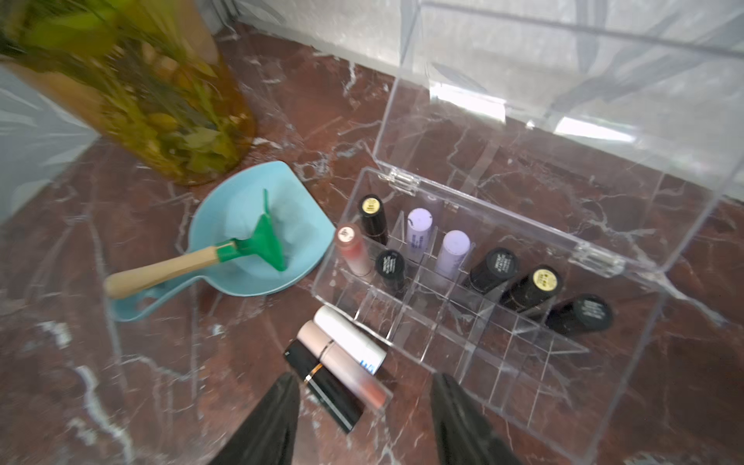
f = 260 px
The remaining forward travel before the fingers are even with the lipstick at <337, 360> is 8.8 centimeters.
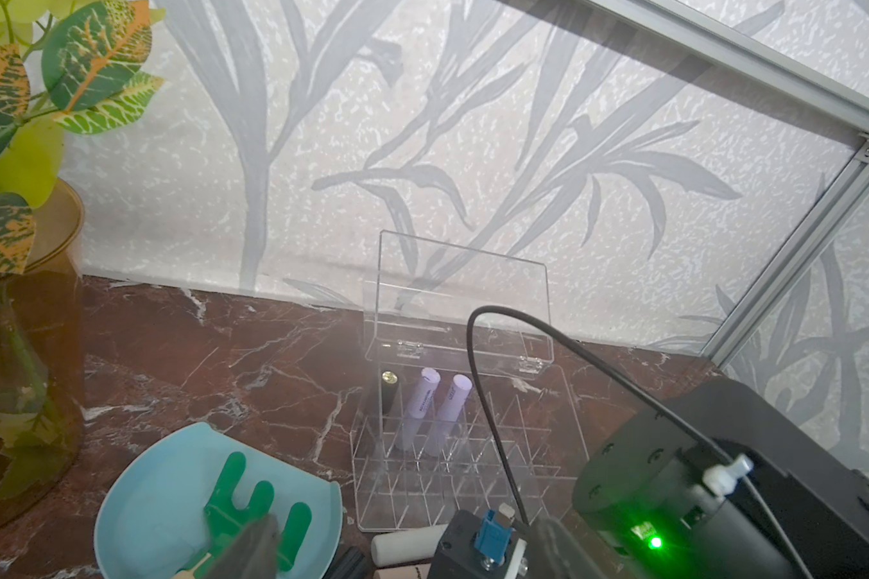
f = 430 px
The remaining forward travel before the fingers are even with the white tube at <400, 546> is 13.5 centimeters.
